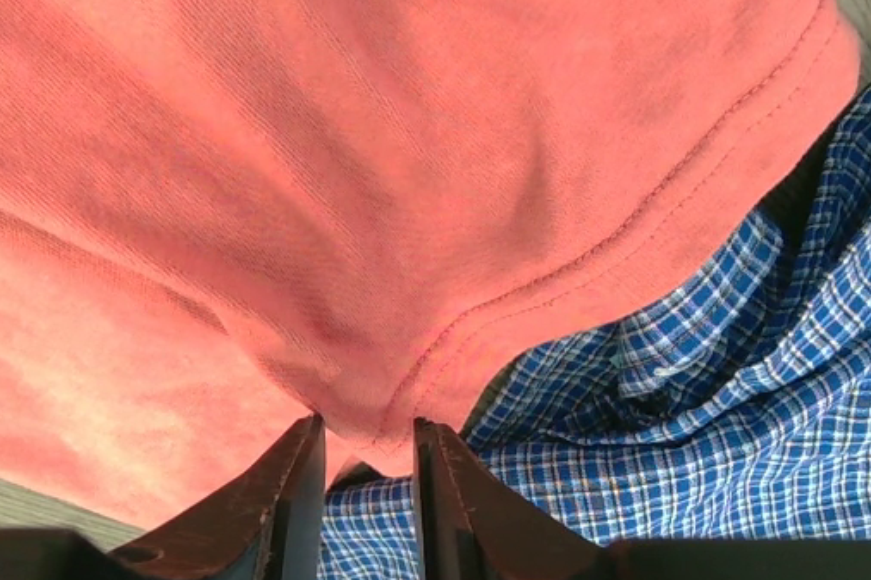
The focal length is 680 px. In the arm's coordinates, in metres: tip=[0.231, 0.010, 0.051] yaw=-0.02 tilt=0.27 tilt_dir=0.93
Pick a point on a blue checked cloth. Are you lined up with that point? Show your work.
Blue checked cloth: at (758, 407)
Spot straight below the gripper: (360, 378)
Error right in the image ≈ 0.099 m
Error up in the image ≈ -0.008 m
Image right, in the arm's axes = (cos(yaw), sin(yaw)) = (cos(-0.02), sin(-0.02)) = (1.000, -0.020)
Image up, in the arm's axes = (-sin(yaw), cos(yaw)) = (0.020, 1.000)
Move = error right × image right + error up × image up = 0.099 × (1.000, -0.020) + (-0.008) × (0.020, 1.000) = (0.099, -0.010) m
Goal = tip + move = (0.231, 0.010) + (0.099, -0.010) = (0.330, 0.000) m
Length of the move = √(0.099² + (-0.010)²) = 0.100 m
Lined up (within 0.02 m)? 0.100 ≥ 0.02, so no
